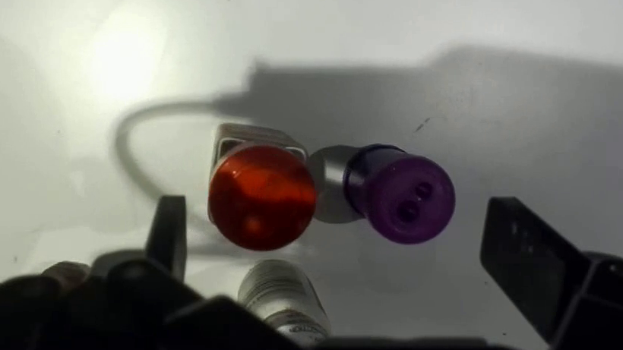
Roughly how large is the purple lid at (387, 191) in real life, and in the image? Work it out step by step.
Physical span ≈ 6.1 cm
Edge pixels: (344, 177), (452, 214)
Span in pixels = sqrt((452 - 344)^2 + (214 - 177)^2) = 114 px
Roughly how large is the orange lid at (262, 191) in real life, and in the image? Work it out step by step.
Physical span ≈ 4.2 cm
Edge pixels: (256, 250), (267, 145)
Span in pixels = sqrt((267 - 256)^2 + (250 - 145)^2) = 106 px
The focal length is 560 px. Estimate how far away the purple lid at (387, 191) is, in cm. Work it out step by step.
Distance from the camera = focal length * physical span / span in pixels = 560 * 6.1 / 114 = 30.0 cm
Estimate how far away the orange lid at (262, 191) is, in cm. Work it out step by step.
Distance from the camera = focal length * physical span / span in pixels = 560 * 4.2 / 106 = 22.2 cm
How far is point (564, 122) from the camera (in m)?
0.332
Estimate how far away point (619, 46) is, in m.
0.327
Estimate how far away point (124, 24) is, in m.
0.320
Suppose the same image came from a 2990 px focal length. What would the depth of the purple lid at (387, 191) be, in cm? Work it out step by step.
Distance from the camera = focal length * physical span / span in pixels = 2990 * 6.1 / 114 = 160.0 cm
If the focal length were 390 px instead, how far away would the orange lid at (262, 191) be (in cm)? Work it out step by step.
Distance from the camera = focal length * physical span / span in pixels = 390 * 4.2 / 106 = 15.5 cm
